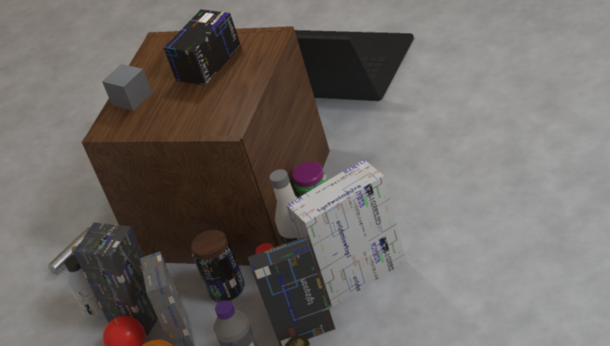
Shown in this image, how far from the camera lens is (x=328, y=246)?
2.061 m

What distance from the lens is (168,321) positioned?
207.5cm

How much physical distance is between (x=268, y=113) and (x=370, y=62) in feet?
1.725

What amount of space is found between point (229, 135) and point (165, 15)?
3.314ft

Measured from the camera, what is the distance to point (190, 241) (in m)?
2.263

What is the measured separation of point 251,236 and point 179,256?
16.9 cm

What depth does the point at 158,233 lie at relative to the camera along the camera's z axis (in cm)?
227.3

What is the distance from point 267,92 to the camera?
85.25 inches

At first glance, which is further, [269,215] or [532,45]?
[532,45]

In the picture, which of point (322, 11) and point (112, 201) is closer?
point (112, 201)

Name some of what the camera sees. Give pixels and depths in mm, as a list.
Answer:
- bottle (83, 290): 2199 mm

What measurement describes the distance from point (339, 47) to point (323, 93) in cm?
19.0

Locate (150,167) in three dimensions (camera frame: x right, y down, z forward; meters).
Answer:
(-0.267, -0.009, 2.160)

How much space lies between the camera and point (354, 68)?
2461 mm

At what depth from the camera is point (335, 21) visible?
2812 mm

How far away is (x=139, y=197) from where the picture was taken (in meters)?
2.221

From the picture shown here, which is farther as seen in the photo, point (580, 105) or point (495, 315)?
point (580, 105)

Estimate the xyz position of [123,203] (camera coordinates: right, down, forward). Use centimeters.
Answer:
(-32.6, 5.5, 224.4)
